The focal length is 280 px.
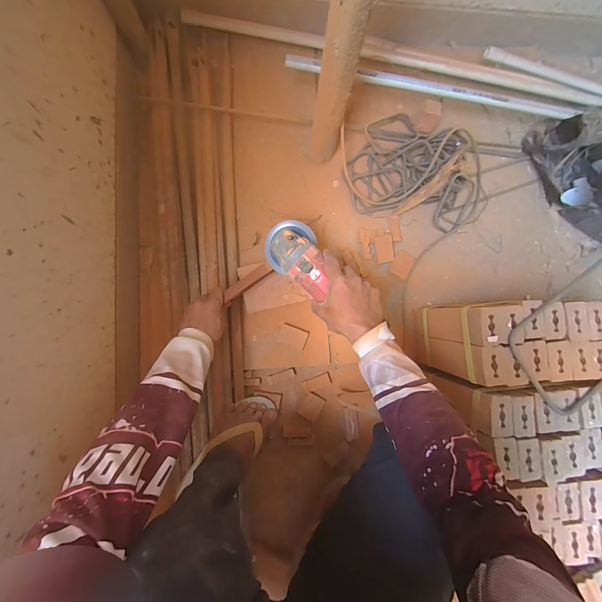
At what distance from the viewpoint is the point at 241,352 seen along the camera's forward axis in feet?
2.00

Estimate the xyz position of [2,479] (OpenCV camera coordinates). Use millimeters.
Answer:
(-323, 193, 302)

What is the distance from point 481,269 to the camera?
70.9 cm

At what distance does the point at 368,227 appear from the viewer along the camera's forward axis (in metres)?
0.69

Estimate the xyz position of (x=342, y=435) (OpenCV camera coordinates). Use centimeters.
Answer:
(9.6, 30.9, 64.3)

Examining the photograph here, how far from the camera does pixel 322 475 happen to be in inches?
24.86

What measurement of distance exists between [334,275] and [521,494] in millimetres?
453

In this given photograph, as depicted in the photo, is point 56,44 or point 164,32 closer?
point 56,44

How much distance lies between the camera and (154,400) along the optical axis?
0.36 meters

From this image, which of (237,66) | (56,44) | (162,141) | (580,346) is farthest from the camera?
(237,66)

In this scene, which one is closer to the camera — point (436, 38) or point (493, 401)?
point (493, 401)

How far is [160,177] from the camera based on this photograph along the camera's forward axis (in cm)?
59.1

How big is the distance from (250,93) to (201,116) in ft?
0.50

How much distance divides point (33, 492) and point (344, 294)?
0.46 meters

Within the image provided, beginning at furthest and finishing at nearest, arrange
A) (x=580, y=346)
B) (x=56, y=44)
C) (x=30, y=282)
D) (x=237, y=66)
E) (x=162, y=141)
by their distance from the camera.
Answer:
(x=237, y=66)
(x=162, y=141)
(x=580, y=346)
(x=56, y=44)
(x=30, y=282)

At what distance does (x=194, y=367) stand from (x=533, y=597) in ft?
1.39

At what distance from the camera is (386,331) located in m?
0.39

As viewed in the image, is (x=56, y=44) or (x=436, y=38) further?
(x=436, y=38)

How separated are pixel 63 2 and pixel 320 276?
559 mm

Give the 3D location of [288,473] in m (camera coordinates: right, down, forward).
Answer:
(-0.029, 0.391, 0.634)

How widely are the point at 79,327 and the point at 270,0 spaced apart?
2.526ft

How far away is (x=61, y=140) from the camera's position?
0.40 m

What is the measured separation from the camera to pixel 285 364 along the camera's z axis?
63.4 cm
